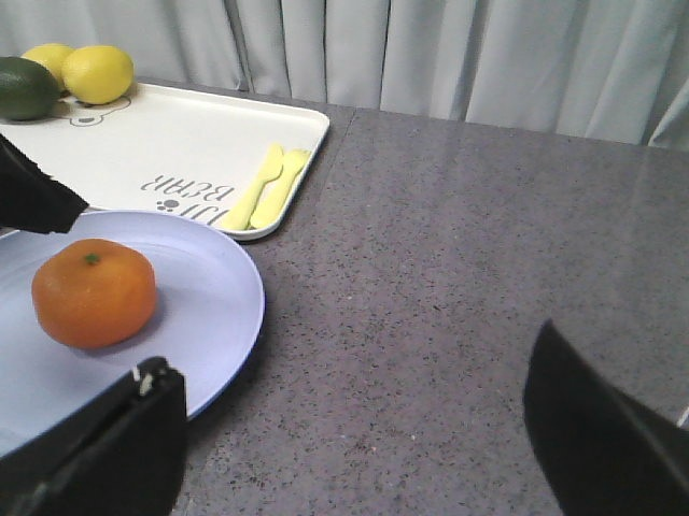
> how far away is the plate at (205, 327) from the camera in this shot
(a) 0.373 m (b) 0.184 m
(a)
> Need the left-right offset of the plate at (205, 327) wrt the fingertips.
(a) 0.100 m left (b) 0.100 m right
(a)
> Test item: indicate whether the orange at (94, 290) is located left or right of the gripper.
(a) left (b) right
(a)
> how far forward must the claw go to be level with the orange at (94, 290)
(a) 0.670 m (b) 1.251 m (c) 0.192 m (d) 0.359 m
(c)
